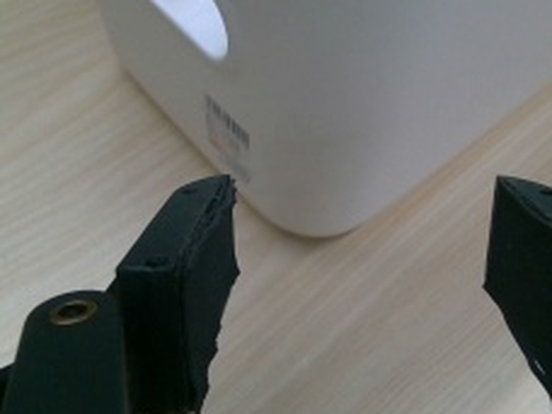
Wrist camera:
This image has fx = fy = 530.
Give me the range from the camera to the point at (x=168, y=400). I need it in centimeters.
Approx. 7.8 centimeters.
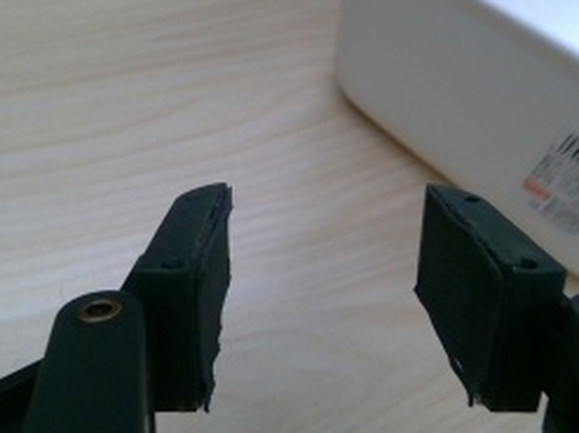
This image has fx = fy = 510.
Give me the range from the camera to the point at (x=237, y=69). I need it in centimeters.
Approx. 24.8 centimeters.
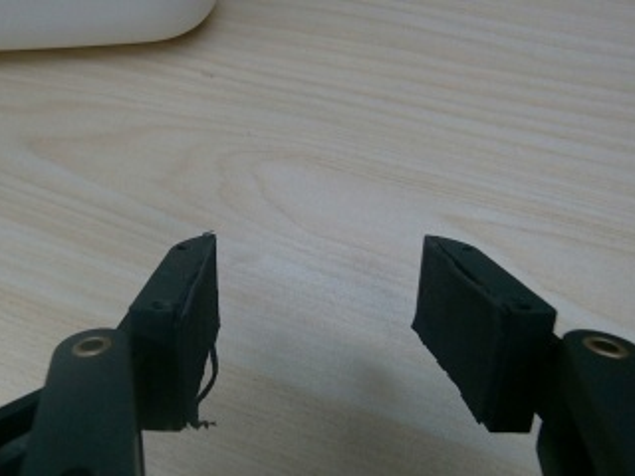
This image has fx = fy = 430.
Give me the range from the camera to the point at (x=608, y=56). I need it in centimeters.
Approx. 20.2 centimeters.
